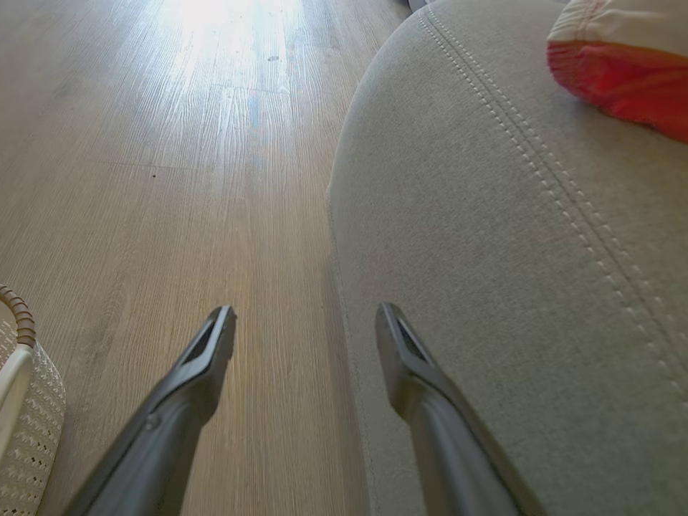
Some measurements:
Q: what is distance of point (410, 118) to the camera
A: 25.0 centimeters
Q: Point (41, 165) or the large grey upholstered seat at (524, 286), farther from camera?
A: point (41, 165)
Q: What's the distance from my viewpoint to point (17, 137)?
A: 53.8 centimeters
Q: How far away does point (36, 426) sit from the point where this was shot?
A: 25.5 centimeters
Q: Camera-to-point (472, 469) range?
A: 6.4 centimeters
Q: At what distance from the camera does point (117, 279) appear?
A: 43.0 centimeters
